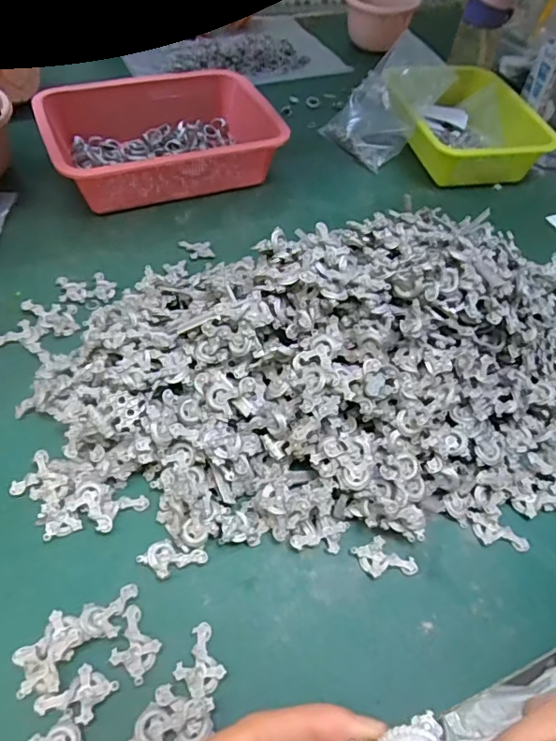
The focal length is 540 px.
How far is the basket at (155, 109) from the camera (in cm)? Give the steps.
Opposite edges: (47, 155), (286, 124)
Physical span ≈ 34.2 cm
Apparent span = sqrt((286 - 47)^2 + (155 - 124)^2) = 241 px
Depth = focal length * physical span / apparent span = 540 * 34.2 / 241 = 76.6 cm
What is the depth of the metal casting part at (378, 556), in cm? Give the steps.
Opposite edges: (350, 551), (417, 571)
Physical span ≈ 5.6 cm
Apparent span = sqrt((417 - 350)^2 + (571 - 551)^2) = 70 px
Depth = focal length * physical span / apparent span = 540 * 5.6 / 70 = 43.2 cm
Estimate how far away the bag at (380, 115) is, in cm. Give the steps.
Opposite edges: (435, 53), (349, 153)
Physical span ≈ 20.7 cm
Apparent span = sqrt((435 - 349)^2 + (153 - 53)^2) = 132 px
Depth = focal length * physical span / apparent span = 540 * 20.7 / 132 = 84.7 cm
